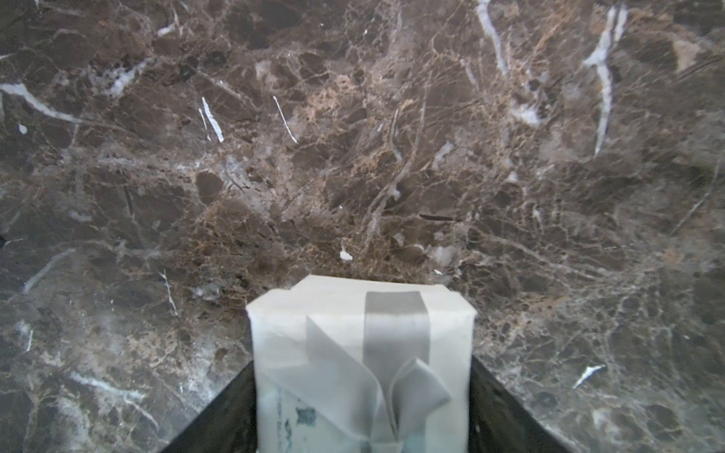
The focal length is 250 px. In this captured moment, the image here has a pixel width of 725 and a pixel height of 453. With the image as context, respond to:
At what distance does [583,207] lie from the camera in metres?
0.129

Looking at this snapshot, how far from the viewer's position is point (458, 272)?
0.134 meters

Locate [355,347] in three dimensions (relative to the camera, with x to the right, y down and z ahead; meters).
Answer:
(-0.002, 0.034, 0.076)

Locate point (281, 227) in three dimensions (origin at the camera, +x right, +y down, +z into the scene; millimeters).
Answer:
(-44, 1, 141)

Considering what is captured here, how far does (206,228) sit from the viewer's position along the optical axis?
0.144 metres

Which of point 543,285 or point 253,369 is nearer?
point 253,369

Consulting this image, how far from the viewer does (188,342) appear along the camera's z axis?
0.145 m

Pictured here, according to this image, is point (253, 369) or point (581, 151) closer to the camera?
point (253, 369)

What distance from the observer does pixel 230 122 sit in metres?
0.143

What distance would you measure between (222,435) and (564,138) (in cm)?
18.0

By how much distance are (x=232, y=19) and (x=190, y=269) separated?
13.4 cm

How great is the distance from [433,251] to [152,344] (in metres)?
0.168

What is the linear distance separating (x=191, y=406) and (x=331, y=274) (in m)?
0.108

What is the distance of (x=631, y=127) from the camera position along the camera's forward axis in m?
0.128

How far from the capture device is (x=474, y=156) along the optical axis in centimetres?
13.3

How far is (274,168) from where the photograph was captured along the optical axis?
5.55 inches

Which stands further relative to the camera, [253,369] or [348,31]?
[348,31]
